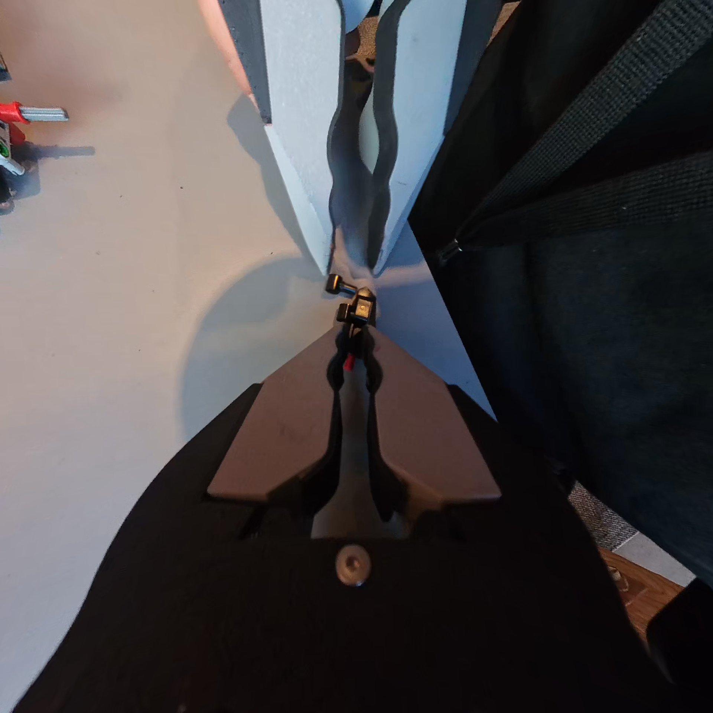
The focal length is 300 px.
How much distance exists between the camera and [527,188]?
0.418 ft

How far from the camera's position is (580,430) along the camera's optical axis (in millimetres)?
141

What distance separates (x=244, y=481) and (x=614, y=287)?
14.2 centimetres

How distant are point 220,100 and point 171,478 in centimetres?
19.0

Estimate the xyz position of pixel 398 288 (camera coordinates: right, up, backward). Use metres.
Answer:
(0.023, 0.037, -0.164)

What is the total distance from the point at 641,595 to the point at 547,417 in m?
0.93

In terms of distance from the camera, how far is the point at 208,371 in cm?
14.1

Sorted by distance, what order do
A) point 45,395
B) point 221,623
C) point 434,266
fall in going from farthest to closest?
point 434,266 → point 45,395 → point 221,623

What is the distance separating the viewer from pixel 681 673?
0.18 m

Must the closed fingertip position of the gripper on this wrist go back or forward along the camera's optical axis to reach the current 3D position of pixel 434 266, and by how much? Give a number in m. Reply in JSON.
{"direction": "forward", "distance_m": 0.028}

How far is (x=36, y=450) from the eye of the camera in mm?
124

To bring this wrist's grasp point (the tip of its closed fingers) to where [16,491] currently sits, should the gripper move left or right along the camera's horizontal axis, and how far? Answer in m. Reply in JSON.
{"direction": "left", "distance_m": 0.136}

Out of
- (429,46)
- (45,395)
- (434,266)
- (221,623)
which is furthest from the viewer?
(434,266)

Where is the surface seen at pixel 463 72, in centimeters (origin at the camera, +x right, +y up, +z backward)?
(3.9, 10.4, -10.9)

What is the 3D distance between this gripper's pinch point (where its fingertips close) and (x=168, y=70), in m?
0.17

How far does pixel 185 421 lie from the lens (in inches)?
5.35

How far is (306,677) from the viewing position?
0.128ft

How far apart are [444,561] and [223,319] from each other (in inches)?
5.29

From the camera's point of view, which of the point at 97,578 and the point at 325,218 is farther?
the point at 325,218

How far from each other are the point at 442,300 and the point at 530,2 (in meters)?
0.14

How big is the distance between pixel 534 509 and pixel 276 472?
0.183 feet

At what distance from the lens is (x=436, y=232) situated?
185 millimetres

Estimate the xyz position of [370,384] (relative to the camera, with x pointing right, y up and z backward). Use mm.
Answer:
(5, -11, -111)

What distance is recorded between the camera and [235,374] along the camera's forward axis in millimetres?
143

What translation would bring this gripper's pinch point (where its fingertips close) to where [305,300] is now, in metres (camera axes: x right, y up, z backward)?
(-0.026, 0.014, -0.002)

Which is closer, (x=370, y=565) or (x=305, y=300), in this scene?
(x=370, y=565)

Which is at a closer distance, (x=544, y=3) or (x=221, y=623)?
(x=221, y=623)
